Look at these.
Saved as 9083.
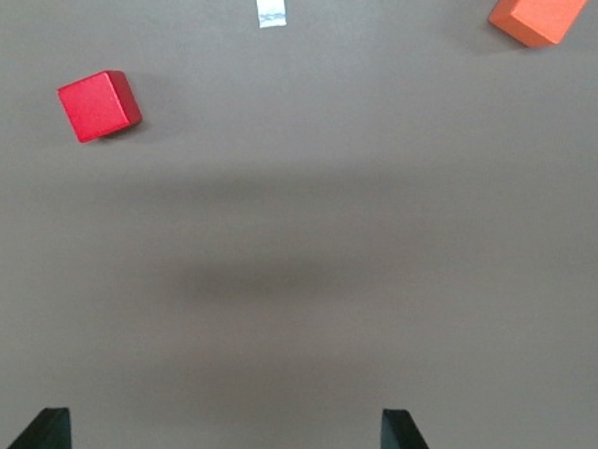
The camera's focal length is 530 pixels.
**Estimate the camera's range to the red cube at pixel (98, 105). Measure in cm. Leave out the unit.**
44.0

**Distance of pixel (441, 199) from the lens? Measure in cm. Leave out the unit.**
53.3

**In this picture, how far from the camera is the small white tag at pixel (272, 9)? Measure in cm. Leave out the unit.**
47.4

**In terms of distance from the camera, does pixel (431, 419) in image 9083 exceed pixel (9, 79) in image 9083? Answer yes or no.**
Yes.

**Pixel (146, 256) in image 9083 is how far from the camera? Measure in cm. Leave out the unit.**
53.0

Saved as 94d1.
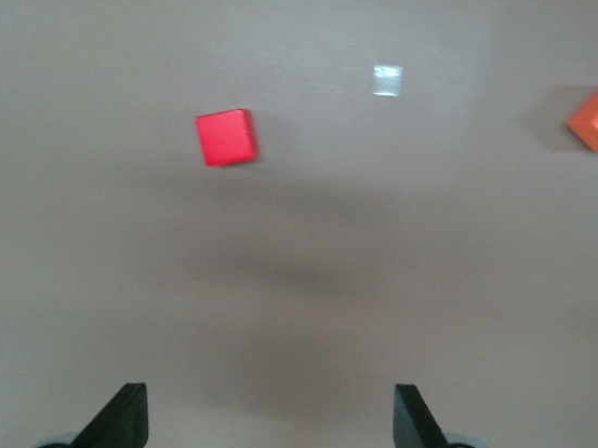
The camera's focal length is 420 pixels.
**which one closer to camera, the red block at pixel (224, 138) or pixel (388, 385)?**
red block at pixel (224, 138)

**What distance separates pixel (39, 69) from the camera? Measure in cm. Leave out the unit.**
44.7

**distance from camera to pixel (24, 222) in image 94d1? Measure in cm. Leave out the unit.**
49.3

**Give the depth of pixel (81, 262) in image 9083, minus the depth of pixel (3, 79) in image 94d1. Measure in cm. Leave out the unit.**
7.7

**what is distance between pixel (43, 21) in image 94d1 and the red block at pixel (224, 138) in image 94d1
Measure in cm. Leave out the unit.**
22.9

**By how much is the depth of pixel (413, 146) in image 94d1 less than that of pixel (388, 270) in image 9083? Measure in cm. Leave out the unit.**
9.1

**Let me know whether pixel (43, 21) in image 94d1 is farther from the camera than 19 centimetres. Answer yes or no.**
Yes.

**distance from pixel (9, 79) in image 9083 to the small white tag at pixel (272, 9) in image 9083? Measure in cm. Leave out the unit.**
25.5

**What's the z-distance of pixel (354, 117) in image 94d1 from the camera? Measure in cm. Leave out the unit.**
45.3

